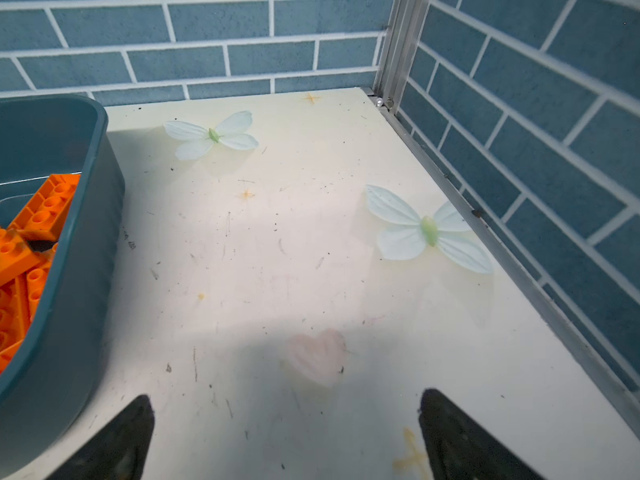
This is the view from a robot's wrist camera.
**How far to the left or right of where the gripper is pointing is the orange brick located at (41,219)? (in centimetres) Count right as positive.**
-18.7

**Does the blue brick located at (201,21) appear on the right-hand side relative to the gripper?**
no

**From where this photo was taken, how far away is the orange brick located at (41,219)? (in centimetres)**
21.1

**How much distance separates the camera from the blue brick located at (201,21)? (in centimetres)**
33.1

